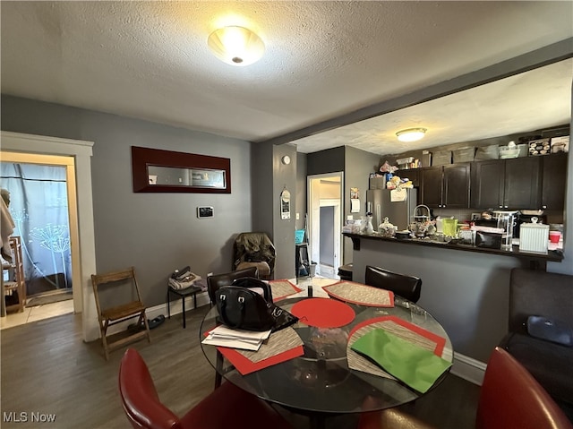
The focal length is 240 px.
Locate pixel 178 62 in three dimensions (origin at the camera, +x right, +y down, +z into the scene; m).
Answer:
(-0.73, -1.04, 1.62)

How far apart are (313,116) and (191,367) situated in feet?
9.11

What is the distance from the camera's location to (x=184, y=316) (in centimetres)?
275

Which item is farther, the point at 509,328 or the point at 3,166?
the point at 3,166

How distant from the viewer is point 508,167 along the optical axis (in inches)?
138

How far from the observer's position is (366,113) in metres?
2.44

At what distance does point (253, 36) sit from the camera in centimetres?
134

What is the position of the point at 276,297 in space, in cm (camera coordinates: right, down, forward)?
(-8, 62, 177)

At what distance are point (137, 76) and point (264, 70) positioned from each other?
972 millimetres

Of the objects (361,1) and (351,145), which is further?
(351,145)

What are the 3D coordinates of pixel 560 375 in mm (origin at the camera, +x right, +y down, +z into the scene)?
(1359, 798, 1179)

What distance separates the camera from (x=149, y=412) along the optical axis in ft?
2.40

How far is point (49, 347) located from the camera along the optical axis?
7.75 ft

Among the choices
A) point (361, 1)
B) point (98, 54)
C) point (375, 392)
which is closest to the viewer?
point (375, 392)

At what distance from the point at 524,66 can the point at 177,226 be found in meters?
3.53

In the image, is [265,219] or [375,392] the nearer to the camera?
[375,392]

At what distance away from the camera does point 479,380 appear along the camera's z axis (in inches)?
73.8

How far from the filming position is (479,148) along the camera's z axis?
3865 mm

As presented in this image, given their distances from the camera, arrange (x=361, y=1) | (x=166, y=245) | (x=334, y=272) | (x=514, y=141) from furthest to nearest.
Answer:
1. (x=334, y=272)
2. (x=514, y=141)
3. (x=166, y=245)
4. (x=361, y=1)

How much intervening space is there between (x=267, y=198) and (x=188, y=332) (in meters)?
2.03

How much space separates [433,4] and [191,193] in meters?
2.93

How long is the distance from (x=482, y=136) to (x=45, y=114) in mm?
5532

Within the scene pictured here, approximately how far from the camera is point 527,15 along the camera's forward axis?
4.09 feet
